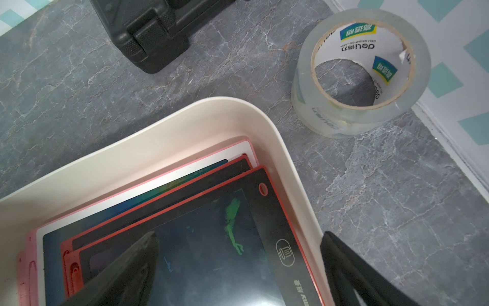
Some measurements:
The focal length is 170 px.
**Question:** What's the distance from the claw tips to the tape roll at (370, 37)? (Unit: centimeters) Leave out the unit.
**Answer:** 20.7

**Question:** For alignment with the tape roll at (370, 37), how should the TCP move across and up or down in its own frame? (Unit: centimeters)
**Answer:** right by 12.4, then up by 10.4

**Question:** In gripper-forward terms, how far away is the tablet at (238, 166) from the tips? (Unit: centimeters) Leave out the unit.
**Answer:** 8.1

